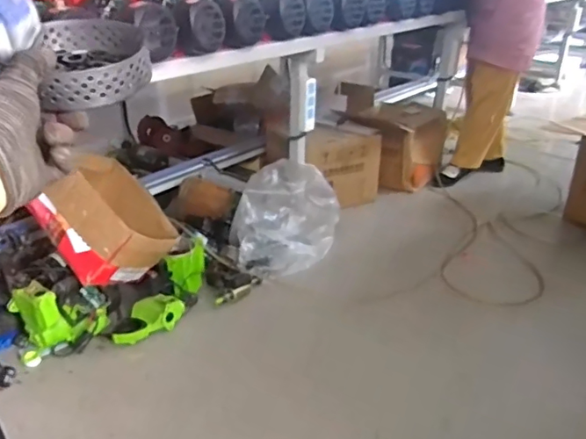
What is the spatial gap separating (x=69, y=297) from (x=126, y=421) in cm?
36.5

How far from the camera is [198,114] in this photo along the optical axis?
2.54m

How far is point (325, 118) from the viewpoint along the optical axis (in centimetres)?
216.3

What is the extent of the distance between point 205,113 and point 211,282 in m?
1.17

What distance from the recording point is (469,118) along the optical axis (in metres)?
2.26

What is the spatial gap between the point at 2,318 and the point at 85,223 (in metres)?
0.35

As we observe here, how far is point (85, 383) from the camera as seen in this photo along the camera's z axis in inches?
51.16

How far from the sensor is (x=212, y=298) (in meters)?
1.59

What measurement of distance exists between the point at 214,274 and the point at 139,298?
238mm

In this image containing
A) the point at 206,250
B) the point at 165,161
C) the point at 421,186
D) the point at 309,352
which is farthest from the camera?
the point at 421,186

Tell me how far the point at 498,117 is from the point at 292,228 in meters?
1.15

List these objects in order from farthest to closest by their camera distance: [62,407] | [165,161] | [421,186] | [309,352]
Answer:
[421,186] → [165,161] → [309,352] → [62,407]

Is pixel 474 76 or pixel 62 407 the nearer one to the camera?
pixel 62 407

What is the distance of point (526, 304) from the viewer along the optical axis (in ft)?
4.96

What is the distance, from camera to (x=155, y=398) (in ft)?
4.13

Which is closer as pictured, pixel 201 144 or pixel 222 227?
pixel 222 227

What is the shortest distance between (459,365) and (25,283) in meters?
1.10

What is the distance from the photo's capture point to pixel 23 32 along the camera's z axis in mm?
453

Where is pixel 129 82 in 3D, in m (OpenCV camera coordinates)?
(-0.142, -0.120, 0.458)

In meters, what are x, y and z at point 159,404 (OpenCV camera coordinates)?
(-0.316, 0.437, 1.245)

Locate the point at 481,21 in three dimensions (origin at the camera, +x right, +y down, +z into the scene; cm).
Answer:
(74.3, -77.9, 209.4)

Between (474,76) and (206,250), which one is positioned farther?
(474,76)

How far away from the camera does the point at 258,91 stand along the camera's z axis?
2.40 meters
